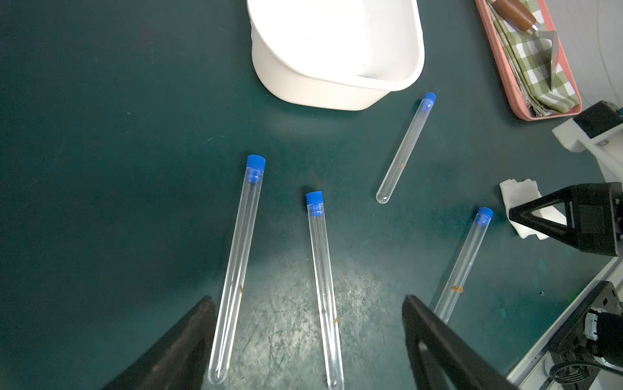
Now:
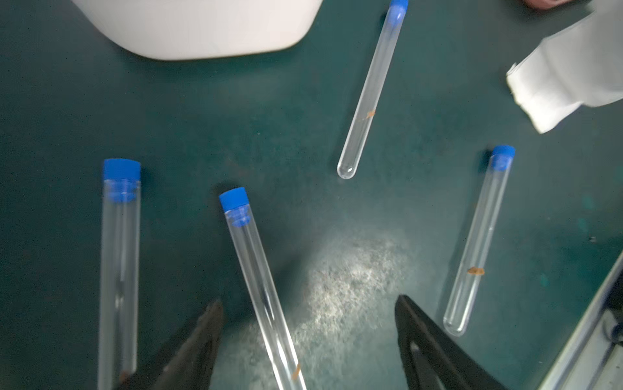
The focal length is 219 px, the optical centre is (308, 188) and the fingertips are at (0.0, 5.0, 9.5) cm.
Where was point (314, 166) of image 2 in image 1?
[362, 190]
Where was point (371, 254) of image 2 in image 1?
[388, 259]
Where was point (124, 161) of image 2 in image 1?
[260, 157]
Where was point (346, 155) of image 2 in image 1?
[383, 187]
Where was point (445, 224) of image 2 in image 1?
[439, 254]
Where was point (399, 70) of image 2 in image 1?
[424, 140]
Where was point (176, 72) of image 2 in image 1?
[289, 108]
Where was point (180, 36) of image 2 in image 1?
[299, 91]
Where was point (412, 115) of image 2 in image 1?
[428, 172]
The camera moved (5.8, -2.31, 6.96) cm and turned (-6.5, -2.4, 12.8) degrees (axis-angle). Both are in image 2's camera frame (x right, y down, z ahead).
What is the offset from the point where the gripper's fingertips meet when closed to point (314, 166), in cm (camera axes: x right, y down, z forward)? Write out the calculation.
In image 1: (362, 190)
Lens distortion: small
With the camera's turn undone = (362, 190) rotated by (6.5, 2.4, -12.8) degrees = (369, 152)
Parallax in x = 369 - 314 = 55 px
Pixels from centre = 369 - 308 = 61 px
Depth = (focal length * move right - pixels from centre * move ahead) / parallax = (219 * 5.8 - 61 * 6.96) / 55 = (1270.2 - 424.56) / 55 = 845.64 / 55 = 15.4 cm
Right of the camera ~ 0.5 cm
Down from the camera ~ -1.4 cm
From the fingertips = (right, down, depth) - fingertips = (0.5, -1.4, 15.4) - (0.0, 5.0, 9.5) = (0.5, -6.4, 5.9) cm
If I closed now, would that point be between the fingertips? no
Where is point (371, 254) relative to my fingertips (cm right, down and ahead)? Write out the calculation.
In image 1: (388, 259)
Lens distortion: small
With the camera's turn undone = (388, 259) rotated by (6.5, 2.4, -12.8) degrees = (407, 213)
Parallax in y = 213 - 254 = -41 px
Pixels from centre = 213 - 188 = 25 px
Depth = (focal length * move down - pixels from centre * move ahead) / parallax = (219 * (-2.31) - 25 * 6.96) / (-41) = (-505.89 - 174) / (-41) = -679.89 / (-41) = 16.6 cm
Right of the camera ~ 4.8 cm
Down from the camera ~ 4.7 cm
From the fingertips = (right, down, depth) - fingertips = (4.8, 4.7, 16.6) - (0.0, 5.0, 9.5) = (4.8, -0.3, 7.1) cm
If I closed now, would that point be between the fingertips? no
